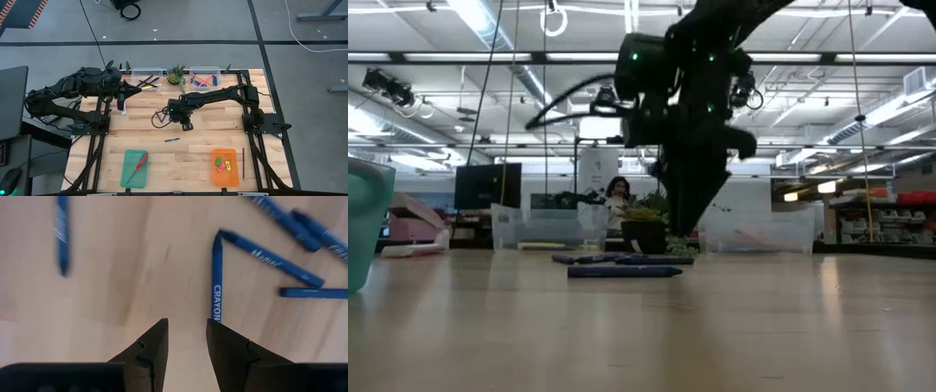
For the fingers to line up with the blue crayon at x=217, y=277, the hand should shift 0.02 meters right.
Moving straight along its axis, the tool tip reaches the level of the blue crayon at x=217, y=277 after 0.03 meters.
